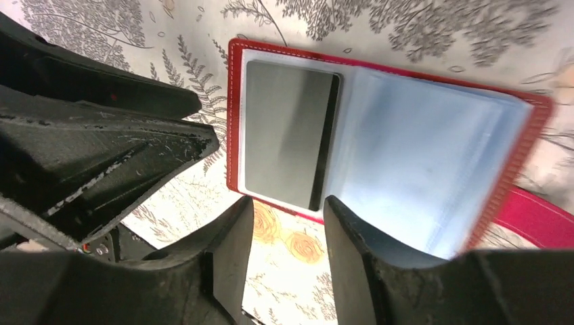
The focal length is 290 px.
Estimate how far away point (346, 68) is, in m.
0.15
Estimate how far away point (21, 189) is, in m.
0.11
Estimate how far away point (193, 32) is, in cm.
18.5
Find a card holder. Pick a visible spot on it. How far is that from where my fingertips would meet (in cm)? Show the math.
Where the fingertips would meet: at (288, 202), depth ≈ 14.9 cm
Card holder: at (417, 152), depth ≈ 14.3 cm
Forward = object depth - fingertip depth = 14.3 - 14.9 = -0.6 cm
Right of the fingertips ≈ 6.3 cm
Down from the fingertips ≈ -2.5 cm
Straight-line distance = √(forward² + right² + down²) = √((-0.6)² + 6.3² + (-2.5)²) = 6.8 cm
